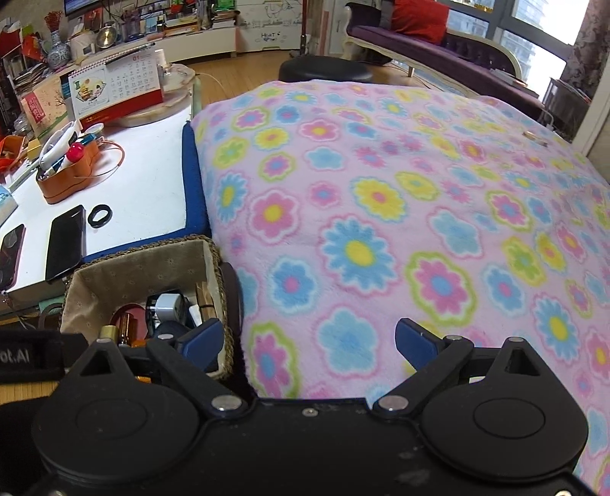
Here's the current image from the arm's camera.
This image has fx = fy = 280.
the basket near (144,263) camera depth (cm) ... 33.0
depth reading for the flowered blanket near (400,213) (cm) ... 28.5
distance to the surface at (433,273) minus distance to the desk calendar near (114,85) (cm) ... -24.9
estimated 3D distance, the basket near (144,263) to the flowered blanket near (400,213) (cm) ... 32.2
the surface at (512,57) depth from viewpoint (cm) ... 115.2
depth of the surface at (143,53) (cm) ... 49.7
